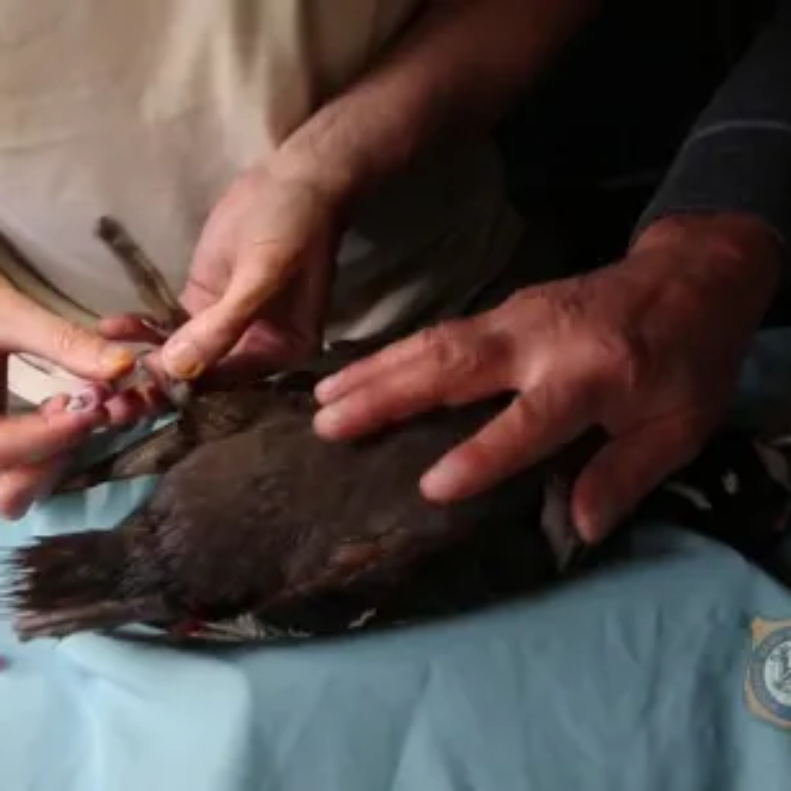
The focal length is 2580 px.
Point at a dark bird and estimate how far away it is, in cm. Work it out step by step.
Pixel: (292, 521)
Endpoints: (14, 552), (756, 521)
Size in the image = sqrt((756 - 14)**2 + (552 - 521)**2) = 743 px
Physical size ~ 32.0 cm
Depth = focal length * physical size / size in the image = 2580 * 32.0 / 743 = 111.1 cm
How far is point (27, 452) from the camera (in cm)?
114.1
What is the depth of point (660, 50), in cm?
161.7
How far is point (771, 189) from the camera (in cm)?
120.3
